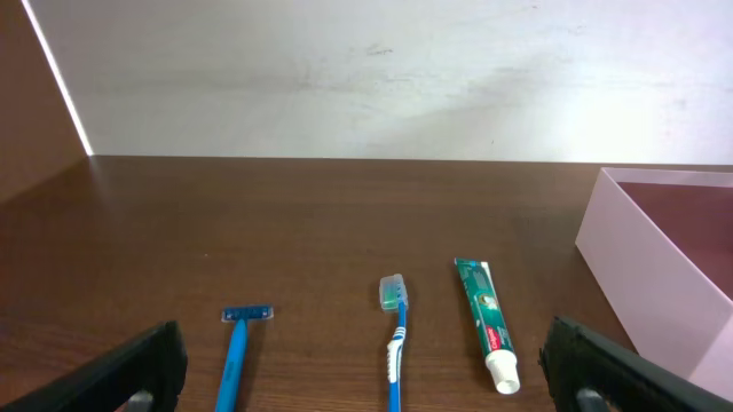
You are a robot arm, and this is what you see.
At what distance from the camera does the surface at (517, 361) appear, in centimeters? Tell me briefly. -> 28.3 centimetres, roughly.
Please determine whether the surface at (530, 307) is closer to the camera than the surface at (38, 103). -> yes
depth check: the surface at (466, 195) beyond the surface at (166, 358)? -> yes
